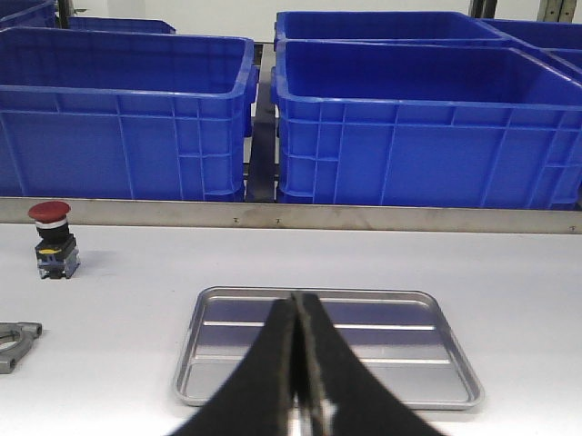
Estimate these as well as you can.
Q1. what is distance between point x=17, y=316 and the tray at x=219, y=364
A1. Around 20.5 centimetres.

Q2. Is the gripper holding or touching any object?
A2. This cannot be determined, because the dark shape at the bottom centre is too blurred to distinguish the gripper from anything it might hold.

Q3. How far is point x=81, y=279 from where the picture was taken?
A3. Around 48.1 centimetres.

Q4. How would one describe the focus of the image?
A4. Sharp background, with a blurred dark shape in the foreground.

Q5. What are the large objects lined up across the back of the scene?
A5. They are blue, open-topped storage bins.

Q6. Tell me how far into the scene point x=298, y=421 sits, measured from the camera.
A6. Around 9.6 centimetres.

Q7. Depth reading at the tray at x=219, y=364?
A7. Around 36.9 centimetres.

